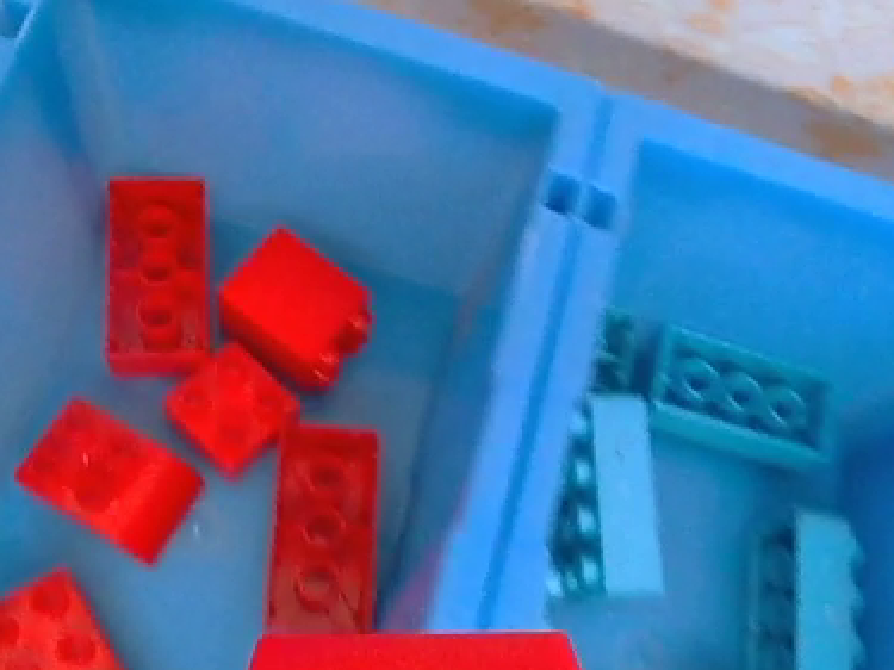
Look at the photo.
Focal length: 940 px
> Suppose another picture is butted against this photo's left edge. Is the blue lego at <725, 396> nearer that shared border than the opposite edge?
[a] yes
[b] no
b
> If the camera were level and pointing due north, would the blue lego at <725, 396> be toward the east or west?
[a] east
[b] west
a
